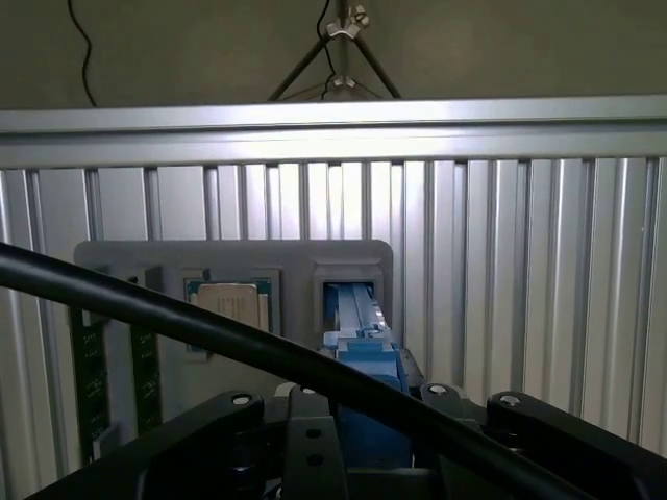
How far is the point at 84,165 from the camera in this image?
0.872ft

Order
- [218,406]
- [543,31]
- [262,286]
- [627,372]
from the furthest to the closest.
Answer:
[543,31]
[627,372]
[262,286]
[218,406]

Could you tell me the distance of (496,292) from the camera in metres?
0.269

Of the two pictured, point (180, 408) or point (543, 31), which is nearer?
point (180, 408)

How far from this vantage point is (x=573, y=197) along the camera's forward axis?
10.33 inches

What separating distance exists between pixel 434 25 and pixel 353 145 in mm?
1023

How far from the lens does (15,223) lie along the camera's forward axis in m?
0.270

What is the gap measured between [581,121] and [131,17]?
121.9cm

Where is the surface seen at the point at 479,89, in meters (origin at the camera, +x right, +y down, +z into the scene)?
(0.395, -0.446, 1.097)

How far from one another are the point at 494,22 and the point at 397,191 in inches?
42.51

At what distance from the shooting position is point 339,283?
9.00 inches

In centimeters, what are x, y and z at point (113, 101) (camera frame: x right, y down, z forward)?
(-59.7, -41.5, 110.2)

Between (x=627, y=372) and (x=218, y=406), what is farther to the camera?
(x=627, y=372)

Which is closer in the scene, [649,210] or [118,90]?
[649,210]

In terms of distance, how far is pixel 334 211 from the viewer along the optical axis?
26.6 centimetres

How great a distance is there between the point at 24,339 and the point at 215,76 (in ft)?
3.221

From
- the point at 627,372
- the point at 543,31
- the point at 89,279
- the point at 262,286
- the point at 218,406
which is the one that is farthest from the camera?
the point at 543,31

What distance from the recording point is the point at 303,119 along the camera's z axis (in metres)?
0.260

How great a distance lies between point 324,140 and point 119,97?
1077mm

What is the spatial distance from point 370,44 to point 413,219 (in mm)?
991

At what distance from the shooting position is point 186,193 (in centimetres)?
26.6

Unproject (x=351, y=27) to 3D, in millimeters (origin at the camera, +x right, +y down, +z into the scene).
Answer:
(32, -393, 705)

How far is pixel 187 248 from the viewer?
0.263m
